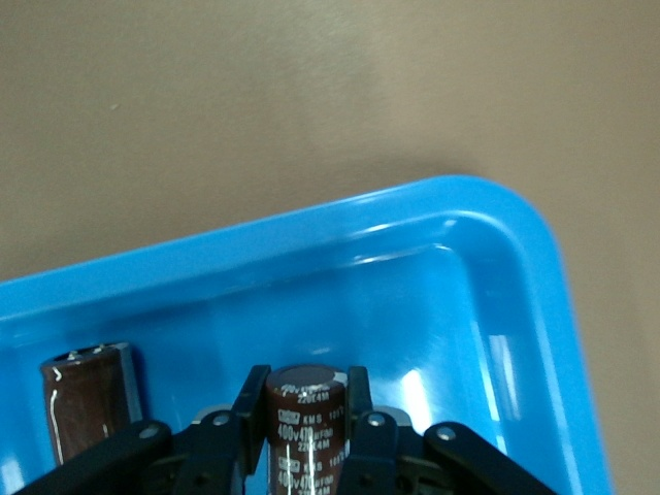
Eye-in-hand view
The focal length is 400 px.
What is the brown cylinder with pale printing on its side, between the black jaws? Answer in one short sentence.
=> It is an electrolytic capacitor.
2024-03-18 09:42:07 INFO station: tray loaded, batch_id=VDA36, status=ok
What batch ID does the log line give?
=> VDA36
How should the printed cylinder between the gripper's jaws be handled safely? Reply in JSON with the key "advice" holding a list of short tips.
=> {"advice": ["Treat it as possibly charged until it has been checked", "Don't touch or bridge its terminals", "Grip it gently by the sides so the casing isn't dented"]}
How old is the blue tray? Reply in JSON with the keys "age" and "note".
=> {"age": null, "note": "The photo can't show how old the tray is."}
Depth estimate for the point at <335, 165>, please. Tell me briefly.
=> It's about 16.5 centimeters away.
